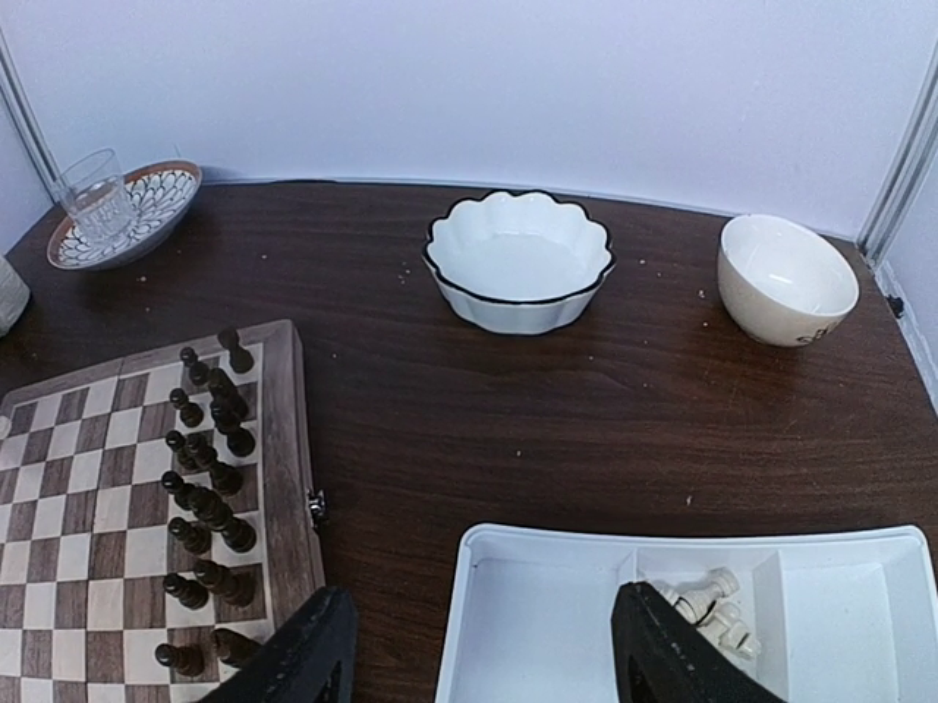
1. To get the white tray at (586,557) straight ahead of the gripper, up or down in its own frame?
In the gripper's frame, pointing straight at the white tray at (586,557) requires the gripper to move down.
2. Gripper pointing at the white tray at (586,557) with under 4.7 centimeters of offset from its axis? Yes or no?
No.
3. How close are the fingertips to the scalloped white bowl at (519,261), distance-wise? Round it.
About 33 centimeters from the scalloped white bowl at (519,261).
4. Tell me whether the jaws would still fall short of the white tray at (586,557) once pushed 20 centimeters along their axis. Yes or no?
No.
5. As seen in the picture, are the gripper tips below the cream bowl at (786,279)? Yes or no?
Yes.
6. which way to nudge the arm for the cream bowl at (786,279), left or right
Right for the cream bowl at (786,279).
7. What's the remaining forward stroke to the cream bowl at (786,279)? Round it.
It's 29 centimeters.
